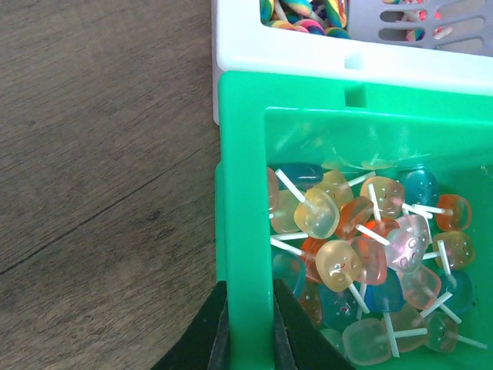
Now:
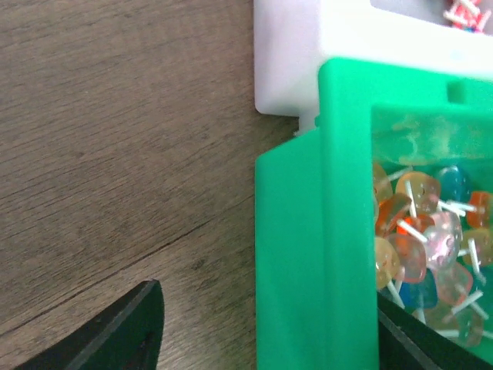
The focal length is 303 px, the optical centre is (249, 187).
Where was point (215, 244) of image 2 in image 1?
[169, 196]
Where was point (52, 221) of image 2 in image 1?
[11, 185]
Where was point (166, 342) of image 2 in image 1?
[130, 290]
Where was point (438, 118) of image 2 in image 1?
moved
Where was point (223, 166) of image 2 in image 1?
[169, 123]
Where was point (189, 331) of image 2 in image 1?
[151, 279]
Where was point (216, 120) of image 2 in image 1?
[159, 82]
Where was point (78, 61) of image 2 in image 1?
[22, 39]
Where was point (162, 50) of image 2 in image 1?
[100, 23]
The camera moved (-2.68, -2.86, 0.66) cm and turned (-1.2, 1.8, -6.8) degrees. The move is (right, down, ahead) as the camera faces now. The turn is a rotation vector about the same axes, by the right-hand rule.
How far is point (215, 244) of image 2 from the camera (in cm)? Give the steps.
Same point in image 1: (169, 196)
Lens distortion: small
Without the rotation = (169, 196) rotated by (1.2, -1.8, 6.8) degrees = (159, 180)
Disparity in y = 180 − 244 = -64 px
Pixels from centre = 180 − 187 = -7 px
Depth = (focal length × move down − pixels from centre × move ahead) / disparity = (303 × (-2.86) − (-7) × 0.66) / (-64) = (-866.58 − (-4.62)) / (-64) = -861.96 / (-64) = 13.5 cm
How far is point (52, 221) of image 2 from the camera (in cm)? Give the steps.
Same point in image 1: (11, 185)
Lens distortion: small
Without the rotation = (11, 185) rotated by (1.2, -1.8, 6.8) degrees = (-3, 149)
Disparity in y = 149 − 221 = -72 px
Pixels from centre = 149 − 187 = -38 px
Depth = (focal length × move down − pixels from centre × move ahead) / disparity = (303 × (-2.86) − (-38) × 0.66) / (-72) = (-866.58 − (-25.08)) / (-72) = -841.5 / (-72) = 11.7 cm
